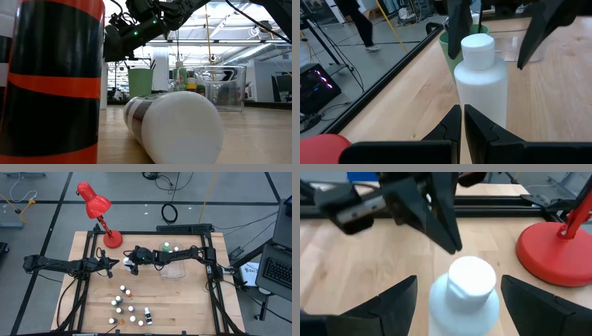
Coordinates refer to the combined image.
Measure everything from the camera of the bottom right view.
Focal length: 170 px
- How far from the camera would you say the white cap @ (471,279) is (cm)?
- Roughly 9.0cm from the viewpoint.
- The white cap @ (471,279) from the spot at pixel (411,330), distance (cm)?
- My estimate is 17.0cm.
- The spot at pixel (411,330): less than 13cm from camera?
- nope
